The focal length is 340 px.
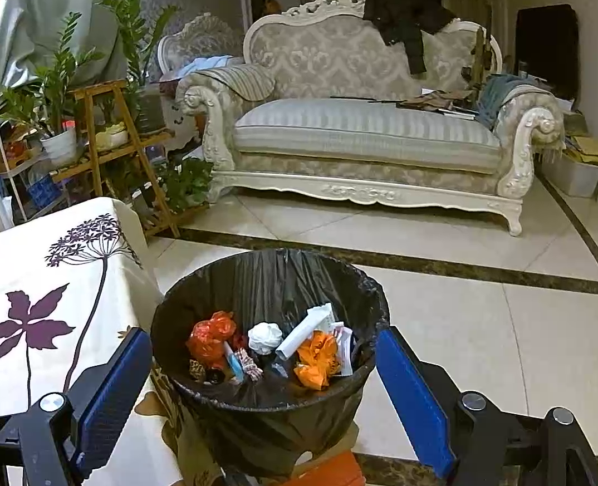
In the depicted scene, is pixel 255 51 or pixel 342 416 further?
pixel 255 51

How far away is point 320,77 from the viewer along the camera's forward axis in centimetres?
190.0

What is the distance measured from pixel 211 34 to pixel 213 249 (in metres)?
2.936

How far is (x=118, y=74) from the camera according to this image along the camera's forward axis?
145.5 cm

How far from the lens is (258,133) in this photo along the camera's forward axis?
5.057 feet

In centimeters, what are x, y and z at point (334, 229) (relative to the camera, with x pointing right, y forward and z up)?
(16.4, 156.3, 6.3)

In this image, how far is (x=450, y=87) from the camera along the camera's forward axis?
1.721 m

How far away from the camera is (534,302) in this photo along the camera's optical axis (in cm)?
110.4

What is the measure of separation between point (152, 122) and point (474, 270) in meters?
1.477

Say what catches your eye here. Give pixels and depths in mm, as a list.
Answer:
- cream sofa (364, 135): 1423 mm
- black bag (264, 274): 486 mm
- orange box (319, 483): 509 mm

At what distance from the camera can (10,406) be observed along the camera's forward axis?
0.180 m

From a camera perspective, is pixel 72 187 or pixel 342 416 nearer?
pixel 342 416

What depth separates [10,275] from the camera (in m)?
0.325

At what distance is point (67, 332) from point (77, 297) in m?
0.052

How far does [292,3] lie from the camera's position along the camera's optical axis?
4.404 metres

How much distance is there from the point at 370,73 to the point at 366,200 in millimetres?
827

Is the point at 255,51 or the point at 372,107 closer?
the point at 372,107

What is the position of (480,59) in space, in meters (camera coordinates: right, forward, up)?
(1.038, 1.520, 1.008)
